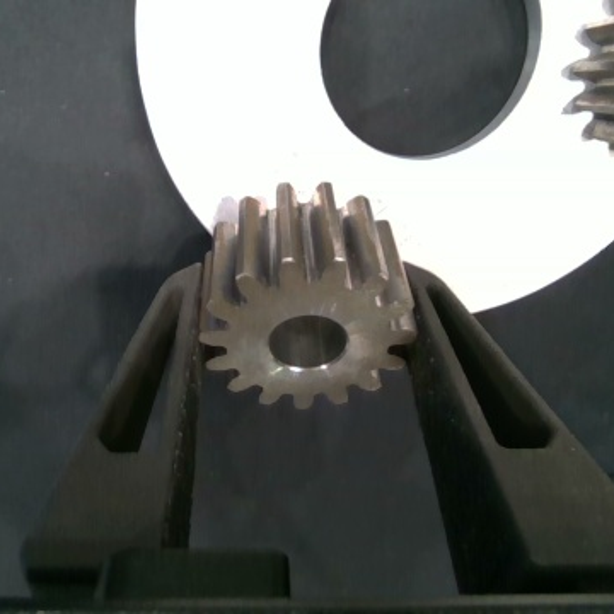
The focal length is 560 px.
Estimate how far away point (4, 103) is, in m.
0.145
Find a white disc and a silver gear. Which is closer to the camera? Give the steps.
White disc: at (503, 210), depth ≈ 13.9 cm
Silver gear: at (306, 318), depth ≈ 10.8 cm
Compare the depths: 10.8 < 13.9
Answer: silver gear
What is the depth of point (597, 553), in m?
0.062
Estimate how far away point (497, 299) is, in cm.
14.7
